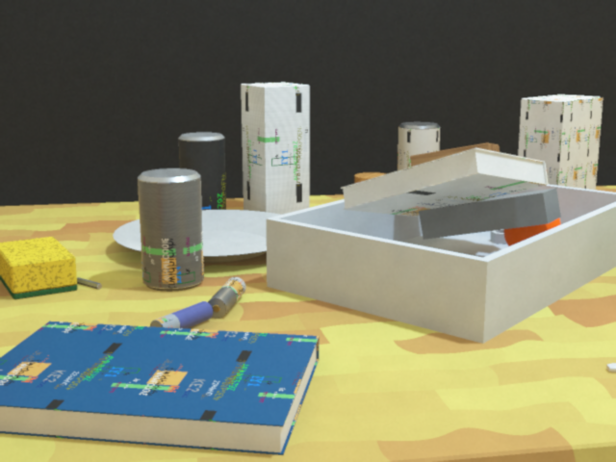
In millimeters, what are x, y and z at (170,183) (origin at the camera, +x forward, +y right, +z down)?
(844, -140, -49)

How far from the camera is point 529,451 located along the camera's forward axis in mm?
544

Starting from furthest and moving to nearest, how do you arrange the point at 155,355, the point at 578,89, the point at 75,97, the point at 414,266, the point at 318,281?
the point at 578,89
the point at 75,97
the point at 318,281
the point at 414,266
the point at 155,355

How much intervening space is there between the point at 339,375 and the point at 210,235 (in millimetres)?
477

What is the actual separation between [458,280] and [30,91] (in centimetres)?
91.5

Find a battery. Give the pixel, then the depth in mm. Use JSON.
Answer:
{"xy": [186, 317], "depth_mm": 755}

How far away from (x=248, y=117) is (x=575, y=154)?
0.451m

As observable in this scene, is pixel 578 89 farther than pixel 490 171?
Yes

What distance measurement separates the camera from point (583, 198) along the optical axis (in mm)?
1030

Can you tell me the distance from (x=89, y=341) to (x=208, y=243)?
0.387 m

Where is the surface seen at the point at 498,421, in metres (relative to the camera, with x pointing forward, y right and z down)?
(0.584, 0.134, 0.134)

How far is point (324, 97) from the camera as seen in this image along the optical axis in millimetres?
1454

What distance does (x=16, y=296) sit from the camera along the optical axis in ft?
2.781

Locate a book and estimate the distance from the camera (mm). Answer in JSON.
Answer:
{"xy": [158, 386], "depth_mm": 591}

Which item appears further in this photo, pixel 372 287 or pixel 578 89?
pixel 578 89

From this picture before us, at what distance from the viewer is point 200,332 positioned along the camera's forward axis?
0.696m

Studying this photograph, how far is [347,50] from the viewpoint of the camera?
144.2cm

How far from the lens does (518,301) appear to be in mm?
771

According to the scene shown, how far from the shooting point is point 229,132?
1441mm
